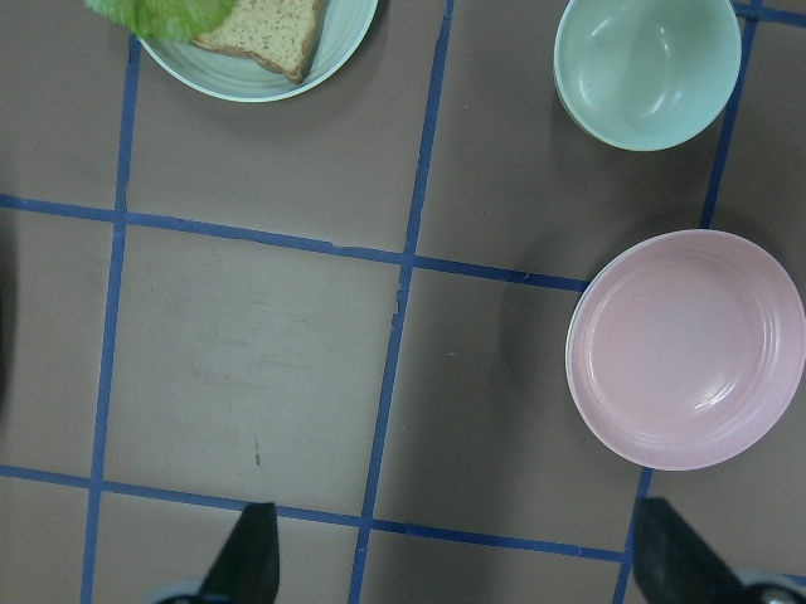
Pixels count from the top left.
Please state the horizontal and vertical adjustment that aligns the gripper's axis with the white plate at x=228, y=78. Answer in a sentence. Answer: To center the white plate at x=228, y=78 on the tool axis, the gripper moves 15.4 cm left and 20.4 cm up.
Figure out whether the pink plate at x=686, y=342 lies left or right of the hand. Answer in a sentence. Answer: Horizontally, the pink plate at x=686, y=342 is offset from the gripper to the right.
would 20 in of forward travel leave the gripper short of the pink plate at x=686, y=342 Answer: No.
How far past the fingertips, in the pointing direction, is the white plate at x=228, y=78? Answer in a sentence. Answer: The axial distance from the jaws to the white plate at x=228, y=78 is 32.6 cm.
